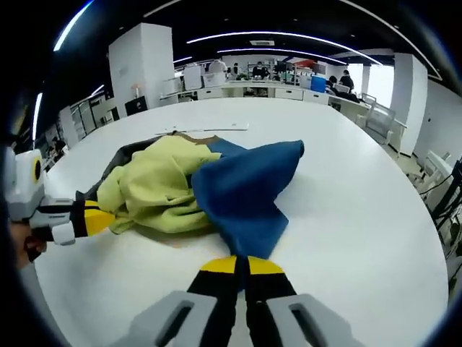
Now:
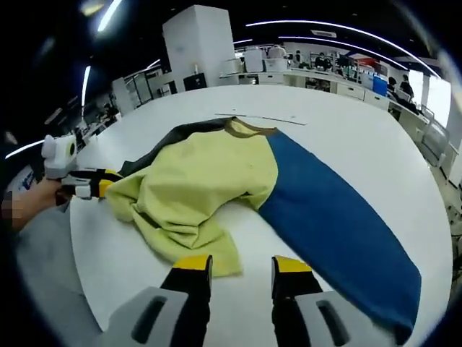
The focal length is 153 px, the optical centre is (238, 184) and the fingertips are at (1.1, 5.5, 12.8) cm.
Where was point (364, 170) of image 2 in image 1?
[314, 158]
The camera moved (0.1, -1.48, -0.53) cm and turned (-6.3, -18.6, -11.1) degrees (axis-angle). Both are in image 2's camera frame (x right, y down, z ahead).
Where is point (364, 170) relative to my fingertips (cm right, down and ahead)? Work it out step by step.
Same point in image 1: (314, 158)
Lens distortion: too large to triangulate
Depth: about 20.5 cm
Right of the camera: about 22.7 cm
Down from the camera: about -2.6 cm
Offset = (right, down, depth) - fingertips = (22.7, -2.6, 20.5) - (1.1, 5.5, 12.8) = (21.6, -8.1, 7.7) cm
Between the fingers? no
